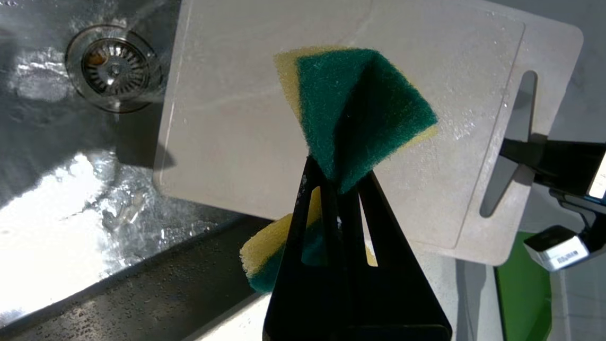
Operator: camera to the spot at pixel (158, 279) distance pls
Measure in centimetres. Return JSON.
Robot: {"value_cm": 43.4}
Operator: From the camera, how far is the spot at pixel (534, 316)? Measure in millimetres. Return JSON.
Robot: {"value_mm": 835}
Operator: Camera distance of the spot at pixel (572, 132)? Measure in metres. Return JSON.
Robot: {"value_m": 0.471}
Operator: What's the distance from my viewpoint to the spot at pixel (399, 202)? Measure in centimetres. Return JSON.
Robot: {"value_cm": 30.9}
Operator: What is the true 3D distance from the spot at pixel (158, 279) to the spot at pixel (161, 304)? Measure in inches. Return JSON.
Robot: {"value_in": 2.6}
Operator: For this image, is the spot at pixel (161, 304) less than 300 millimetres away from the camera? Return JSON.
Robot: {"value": false}
